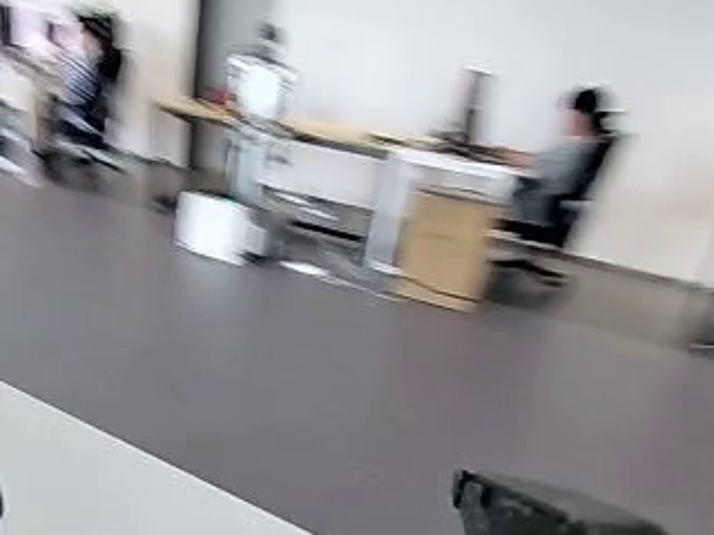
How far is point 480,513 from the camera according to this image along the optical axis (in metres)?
0.093

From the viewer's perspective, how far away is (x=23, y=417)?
0.553 m

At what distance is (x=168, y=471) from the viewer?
1.685ft

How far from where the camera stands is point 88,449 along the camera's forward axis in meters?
0.526

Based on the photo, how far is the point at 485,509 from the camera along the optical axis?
0.301 ft

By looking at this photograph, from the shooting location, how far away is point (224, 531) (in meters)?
0.455
